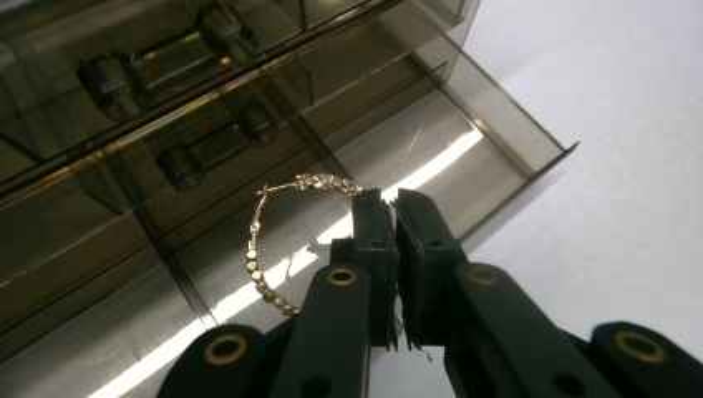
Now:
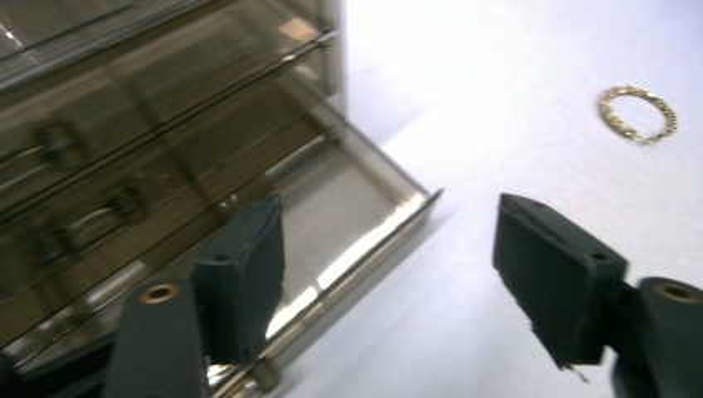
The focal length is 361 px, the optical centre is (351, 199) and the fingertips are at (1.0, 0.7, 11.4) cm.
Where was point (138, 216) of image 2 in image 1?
[266, 137]
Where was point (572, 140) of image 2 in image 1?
[692, 104]
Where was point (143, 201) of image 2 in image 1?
[274, 121]
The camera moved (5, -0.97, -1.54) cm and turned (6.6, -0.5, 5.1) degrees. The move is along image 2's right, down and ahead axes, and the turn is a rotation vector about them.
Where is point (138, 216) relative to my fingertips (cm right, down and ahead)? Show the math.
In image 1: (266, 137)
Lens distortion: small
With the camera's turn undone = (266, 137) rotated by (-6.6, 0.5, -5.1) degrees = (267, 187)
Shift in x = 267 - 138 = 129 px
Pixels from centre = 267 - 351 = -84 px
Depth = (focal length × move right - pixels from centre × move ahead) / shift = (361 × 5 - (-84) × (-1.54)) / 129 = (1805 - 129.36) / 129 = 1675.64 / 129 = 13.0 cm
Right of the camera = (x - centre x) × depth / focal length = (138 - 351) × 13.0 / 361 = -7.7 cm
Down from the camera = (y - centre y) × depth / focal length = (216 - 199) × 13.0 / 361 = 0.6 cm
From the fingertips = (right, down, depth) - fingertips = (-7.7, 0.6, 13.0) - (1.0, 0.7, 11.4) = (-8.7, -0.1, 1.6) cm
Between the fingers? no
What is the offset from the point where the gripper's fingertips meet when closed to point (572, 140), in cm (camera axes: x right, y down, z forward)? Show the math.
In image 1: (692, 104)
Lens distortion: small
With the camera's turn undone = (692, 104) rotated by (-6.6, 0.5, -5.1) degrees = (681, 118)
Shift in x = 681 - 572 = 109 px
Pixels from centre = 681 - 351 = 330 px
Depth = (focal length × move right - pixels from centre × move ahead) / shift = (361 × 5 - 330 × (-1.54)) / 109 = (1805 - (-508.2)) / 109 = 2313.2 / 109 = 21.2 cm
Right of the camera = (x - centre x) × depth / focal length = (572 - 351) × 21.2 / 361 = 13.0 cm
Down from the camera = (y - centre y) × depth / focal length = (140 - 199) × 21.2 / 361 = -3.5 cm
From the fingertips = (right, down, depth) - fingertips = (13.0, -3.5, 21.2) - (1.0, 0.7, 11.4) = (12.0, -4.2, 9.8) cm
Between the fingers? no
